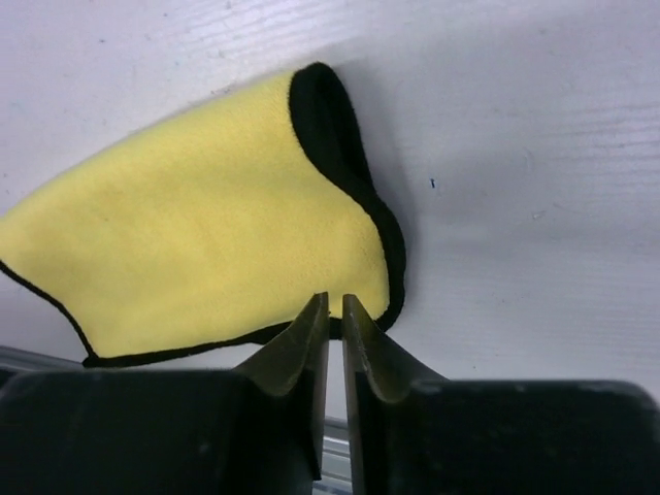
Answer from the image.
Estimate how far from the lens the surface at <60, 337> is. around 385 millimeters
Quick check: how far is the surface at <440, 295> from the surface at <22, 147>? around 285 millimeters
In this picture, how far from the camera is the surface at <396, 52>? around 151 millimeters
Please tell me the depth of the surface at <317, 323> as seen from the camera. around 112 millimeters
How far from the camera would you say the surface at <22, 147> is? around 267 millimeters
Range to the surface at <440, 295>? around 195 millimeters
